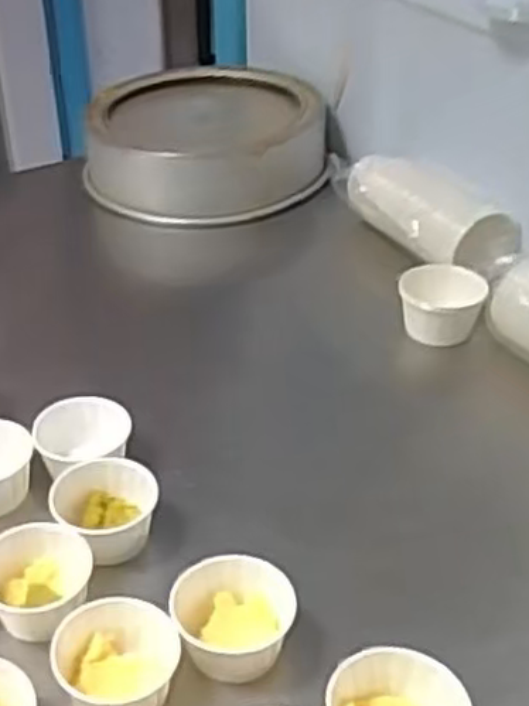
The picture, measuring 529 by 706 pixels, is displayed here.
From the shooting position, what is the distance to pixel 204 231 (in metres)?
0.972

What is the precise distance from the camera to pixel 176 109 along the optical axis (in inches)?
41.12

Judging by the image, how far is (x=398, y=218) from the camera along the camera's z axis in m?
0.863

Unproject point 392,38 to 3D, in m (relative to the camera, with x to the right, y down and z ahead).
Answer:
(0.118, -0.298, 0.944)

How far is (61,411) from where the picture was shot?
671 millimetres

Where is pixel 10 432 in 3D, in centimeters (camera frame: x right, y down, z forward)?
(-17.7, 5.5, 64.5)

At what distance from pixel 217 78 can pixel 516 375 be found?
0.547m

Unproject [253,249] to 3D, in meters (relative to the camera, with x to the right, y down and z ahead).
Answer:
(-0.013, -0.105, 0.982)

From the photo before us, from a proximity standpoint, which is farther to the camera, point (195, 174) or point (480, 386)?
point (195, 174)

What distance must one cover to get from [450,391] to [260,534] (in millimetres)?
243

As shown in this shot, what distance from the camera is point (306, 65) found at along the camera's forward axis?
3.476ft

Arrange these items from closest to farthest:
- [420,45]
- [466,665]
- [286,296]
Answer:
[466,665] → [420,45] → [286,296]

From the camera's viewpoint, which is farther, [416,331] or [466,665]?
[416,331]

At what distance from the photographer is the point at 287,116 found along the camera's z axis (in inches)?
39.17

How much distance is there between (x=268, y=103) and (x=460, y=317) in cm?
39.2

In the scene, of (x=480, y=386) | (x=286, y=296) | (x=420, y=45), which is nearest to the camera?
(x=480, y=386)

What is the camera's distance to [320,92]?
41.38 inches

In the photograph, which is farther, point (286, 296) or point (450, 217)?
point (286, 296)

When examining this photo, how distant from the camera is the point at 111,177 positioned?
0.948 meters

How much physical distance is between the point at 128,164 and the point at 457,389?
391mm

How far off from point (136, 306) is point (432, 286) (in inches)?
14.19

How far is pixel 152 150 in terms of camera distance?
0.945 meters

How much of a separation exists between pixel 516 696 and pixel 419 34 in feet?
1.997
